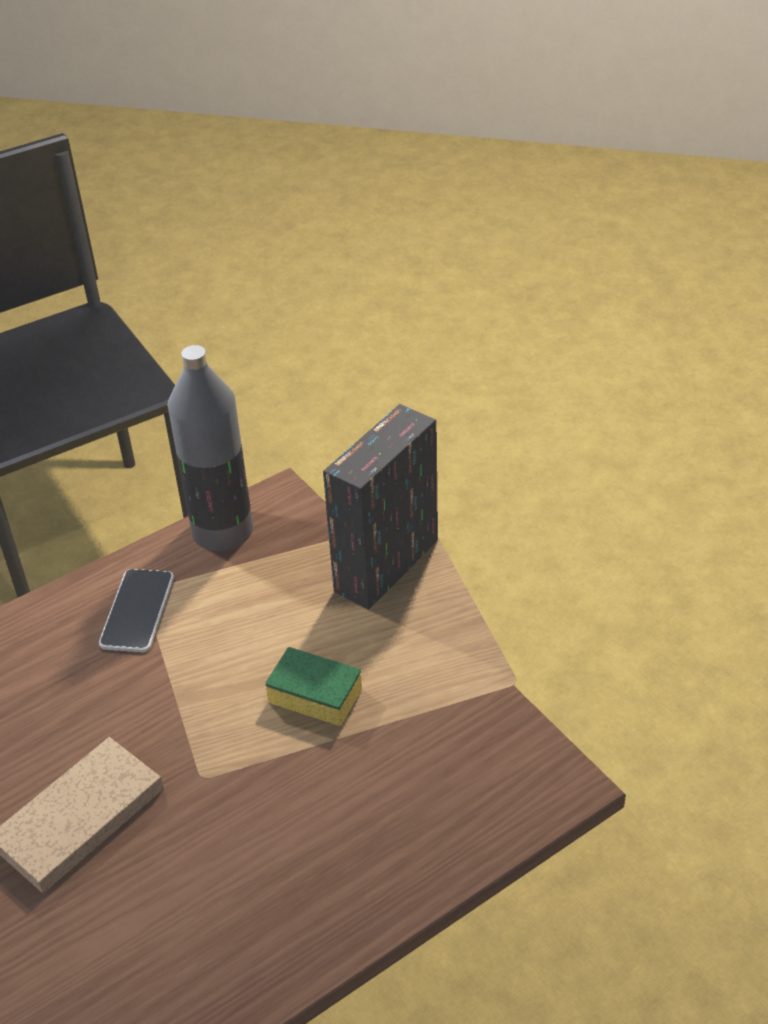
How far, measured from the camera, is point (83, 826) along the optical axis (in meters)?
1.54

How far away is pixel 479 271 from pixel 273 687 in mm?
2332

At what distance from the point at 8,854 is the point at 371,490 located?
59.8 cm

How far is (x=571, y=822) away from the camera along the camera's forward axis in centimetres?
154.8

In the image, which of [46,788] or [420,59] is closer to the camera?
[46,788]

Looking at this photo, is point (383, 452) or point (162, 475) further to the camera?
point (162, 475)

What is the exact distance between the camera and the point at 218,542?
1.88 meters

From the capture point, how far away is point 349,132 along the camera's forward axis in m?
4.40

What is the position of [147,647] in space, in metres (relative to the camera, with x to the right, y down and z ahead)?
(-0.307, 0.176, 1.756)

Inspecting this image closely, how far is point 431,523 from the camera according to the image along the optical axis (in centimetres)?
185.1

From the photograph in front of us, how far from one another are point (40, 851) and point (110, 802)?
0.09m

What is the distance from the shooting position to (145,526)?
3.07 meters

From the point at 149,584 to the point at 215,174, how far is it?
8.748ft

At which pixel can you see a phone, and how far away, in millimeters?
(136, 610), 1803 millimeters

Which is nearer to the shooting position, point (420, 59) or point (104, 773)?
point (104, 773)

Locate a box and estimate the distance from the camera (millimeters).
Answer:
[382, 505], 1713 millimeters

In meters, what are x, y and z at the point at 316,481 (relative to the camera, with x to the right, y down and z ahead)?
(-0.158, -0.071, 3.161)

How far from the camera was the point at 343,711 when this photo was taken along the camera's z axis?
165.2 centimetres

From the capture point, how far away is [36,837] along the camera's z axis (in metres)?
1.53
